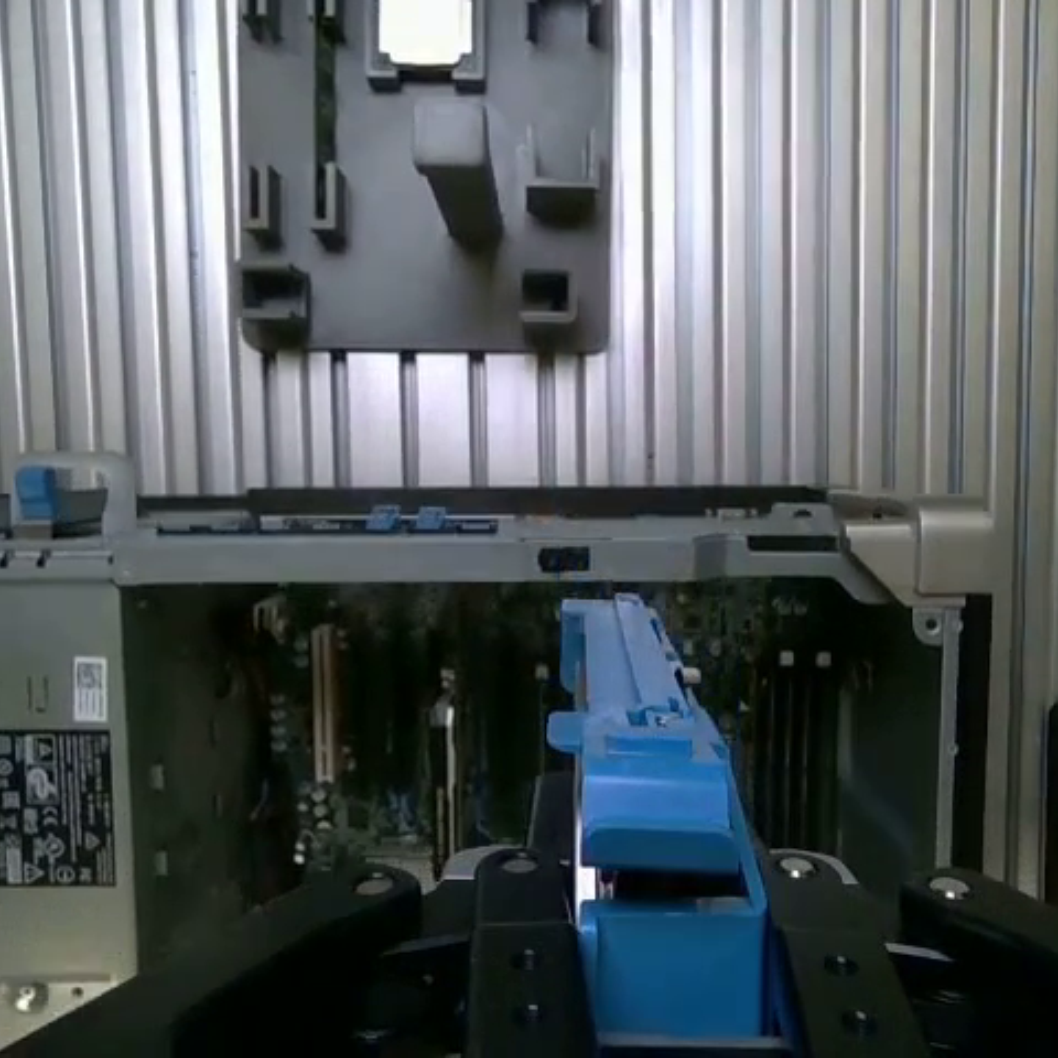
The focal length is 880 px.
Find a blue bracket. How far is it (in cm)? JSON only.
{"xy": [675, 964], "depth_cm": 10.5}
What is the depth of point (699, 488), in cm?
49.7
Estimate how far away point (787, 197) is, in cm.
50.1
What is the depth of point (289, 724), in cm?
48.7
